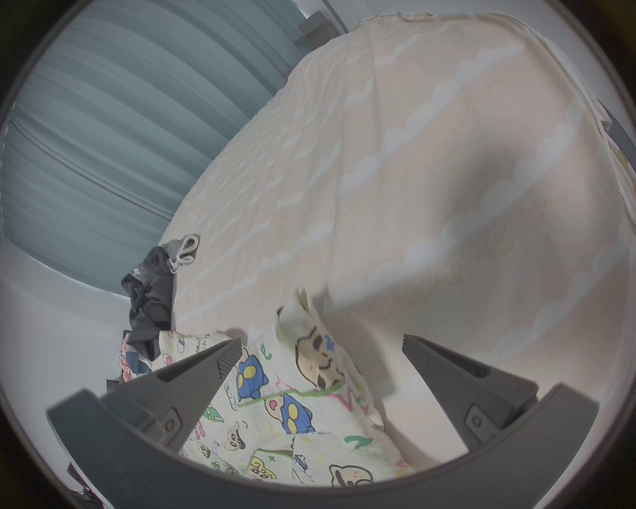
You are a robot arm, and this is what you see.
Distance of pixel (333,104) from the lens?
[A] 180 mm [B] 110 mm
=> [A]
What's the distance from my viewpoint to pixel (305,238)?
[A] 180 mm [B] 261 mm [C] 379 mm
=> [A]
Which is nearer to the camera, would you say: pixel (321,396) or pixel (200,123)?
[A] pixel (200,123) [B] pixel (321,396)
=> [B]
Depth to pixel (316,358), please.
[A] 60 mm [B] 135 mm [C] 90 mm [D] 40 mm
=> [C]
